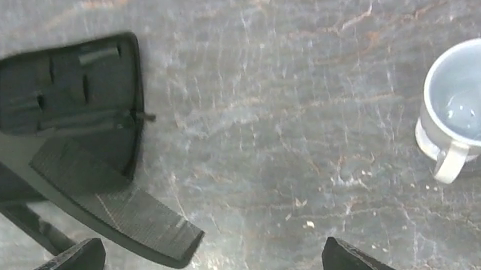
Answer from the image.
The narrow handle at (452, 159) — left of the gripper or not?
no
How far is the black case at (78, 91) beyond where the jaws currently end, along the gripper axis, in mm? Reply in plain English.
Along the tool axis, the black case at (78, 91) sits beyond the tool tip by 338 mm.
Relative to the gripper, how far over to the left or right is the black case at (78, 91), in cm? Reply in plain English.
The off-center distance of the black case at (78, 91) from the gripper centerline is 17.3 cm left.
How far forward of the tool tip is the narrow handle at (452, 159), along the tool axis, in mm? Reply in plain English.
The forward offset of the narrow handle at (452, 159) from the gripper's fingertips along the tool axis is 130 mm.
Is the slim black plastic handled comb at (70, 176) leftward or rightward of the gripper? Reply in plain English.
Horizontally, the slim black plastic handled comb at (70, 176) is offset from the gripper to the left.
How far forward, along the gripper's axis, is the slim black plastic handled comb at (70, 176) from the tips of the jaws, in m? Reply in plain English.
In the gripper's forward direction, the gap from the tips to the slim black plastic handled comb at (70, 176) measures 0.067 m.
